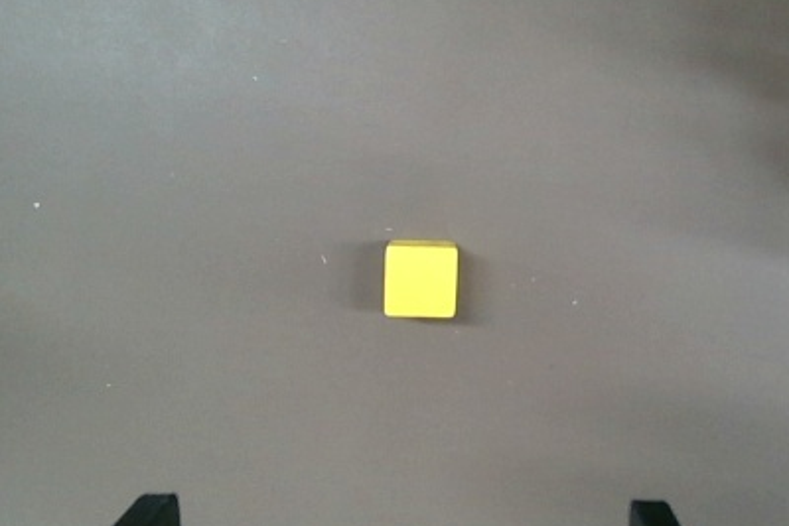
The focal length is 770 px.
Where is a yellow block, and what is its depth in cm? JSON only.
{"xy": [421, 268], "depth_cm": 52.7}
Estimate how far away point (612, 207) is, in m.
0.576
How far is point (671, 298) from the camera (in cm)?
58.3
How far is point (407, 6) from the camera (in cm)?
56.2
